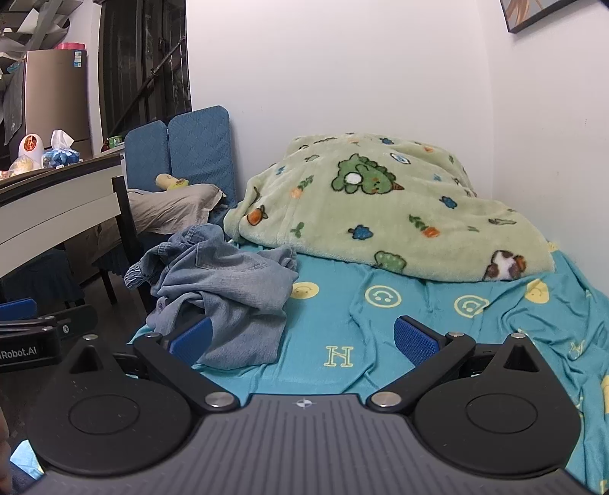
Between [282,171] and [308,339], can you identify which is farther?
[282,171]

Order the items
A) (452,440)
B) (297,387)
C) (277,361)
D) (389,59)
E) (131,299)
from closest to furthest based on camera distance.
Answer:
(452,440), (297,387), (277,361), (389,59), (131,299)

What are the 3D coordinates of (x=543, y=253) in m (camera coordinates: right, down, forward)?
(0.523, 0.010, 0.464)

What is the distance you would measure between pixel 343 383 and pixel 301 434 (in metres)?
0.32

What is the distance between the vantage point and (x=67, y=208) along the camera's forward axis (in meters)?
0.53

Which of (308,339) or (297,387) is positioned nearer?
(297,387)

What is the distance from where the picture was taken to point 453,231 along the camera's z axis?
0.59 m

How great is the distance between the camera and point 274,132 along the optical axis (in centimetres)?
120.0

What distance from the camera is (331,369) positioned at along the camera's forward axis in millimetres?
355

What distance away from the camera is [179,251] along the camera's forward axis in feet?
1.36

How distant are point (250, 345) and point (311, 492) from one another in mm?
359

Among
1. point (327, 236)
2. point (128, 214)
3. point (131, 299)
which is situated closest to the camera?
point (327, 236)

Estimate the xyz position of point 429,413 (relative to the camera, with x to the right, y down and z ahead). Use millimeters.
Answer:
(26, 35, 49)

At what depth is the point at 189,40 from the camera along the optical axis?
107.6cm

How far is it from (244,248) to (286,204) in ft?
0.53

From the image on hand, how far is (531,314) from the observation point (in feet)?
1.23

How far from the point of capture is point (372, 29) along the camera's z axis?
3.048ft

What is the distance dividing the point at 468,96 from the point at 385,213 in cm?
83.0

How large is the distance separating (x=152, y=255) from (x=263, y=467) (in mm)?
441

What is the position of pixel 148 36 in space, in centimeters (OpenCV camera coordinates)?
(-96.6, -130.9, 117.3)

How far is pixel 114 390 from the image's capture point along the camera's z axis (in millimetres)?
50

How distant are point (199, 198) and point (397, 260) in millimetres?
707

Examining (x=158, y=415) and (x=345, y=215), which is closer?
(x=158, y=415)
